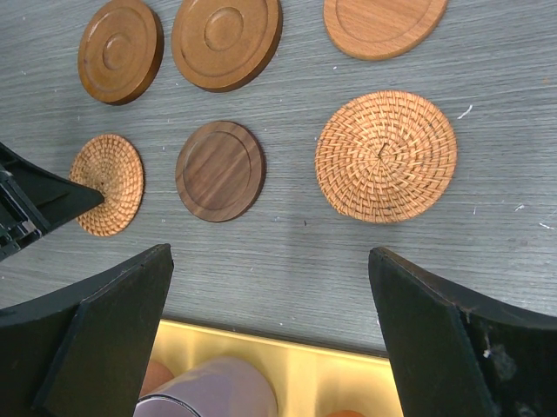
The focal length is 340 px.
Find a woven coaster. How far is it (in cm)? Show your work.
Position in the image: (385, 154)
Endpoints: (316, 157), (456, 157)
Span in the image = 456 - 316 = 140 px
Physical span ≈ 9.7 cm
Distance = focal length * physical span / span in the image = 340 * 9.7 / 140 = 23.6 cm
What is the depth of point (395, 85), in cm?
25.1
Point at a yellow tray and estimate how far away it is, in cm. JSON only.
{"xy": [316, 381], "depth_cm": 26.1}
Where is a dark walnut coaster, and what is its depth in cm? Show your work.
Position in the image: (221, 160)
Endpoints: (185, 206), (254, 137)
Span in the image = sqrt((254 - 185)^2 + (206 - 137)^2) = 98 px
Physical span ≈ 8.9 cm
Distance = focal length * physical span / span in the image = 340 * 8.9 / 98 = 30.9 cm
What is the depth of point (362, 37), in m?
0.255
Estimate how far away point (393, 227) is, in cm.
24.7
